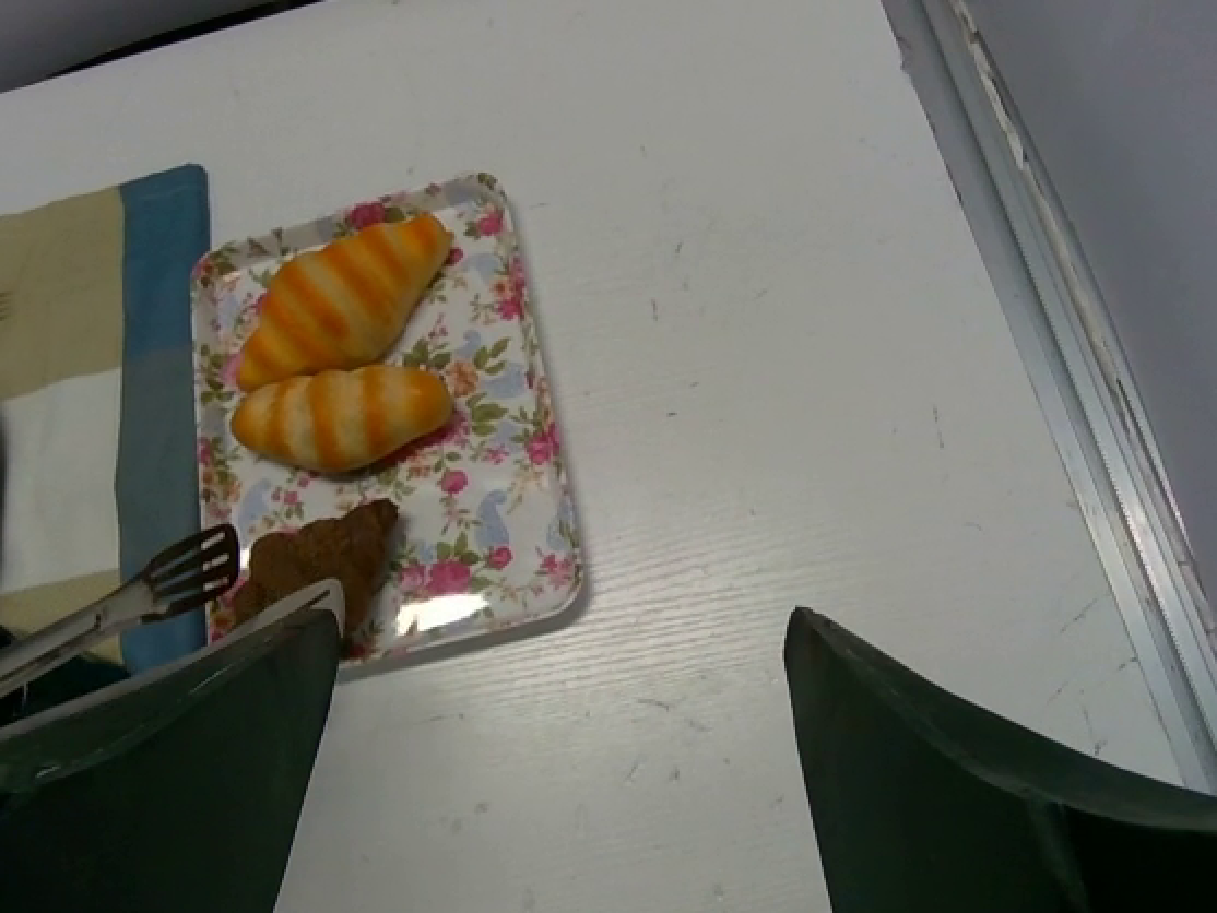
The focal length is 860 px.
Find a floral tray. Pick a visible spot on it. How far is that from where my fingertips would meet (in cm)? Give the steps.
Where the fingertips would meet: pixel (558, 632), depth ≈ 14.9 cm
Floral tray: pixel (529, 547), depth ≈ 47.0 cm
Ahead = object depth − fingertip depth = 47.0 − 14.9 = 32.1 cm
Right of the fingertips ≈ -2.9 cm
Down from the fingertips ≈ -1.1 cm
Straight-line distance = √(ahead² + right² + down²) = √(32.1² + (-2.9)² + (-1.1)²) = 32.2 cm
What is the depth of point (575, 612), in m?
0.457
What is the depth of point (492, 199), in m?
0.542
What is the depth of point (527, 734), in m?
0.441
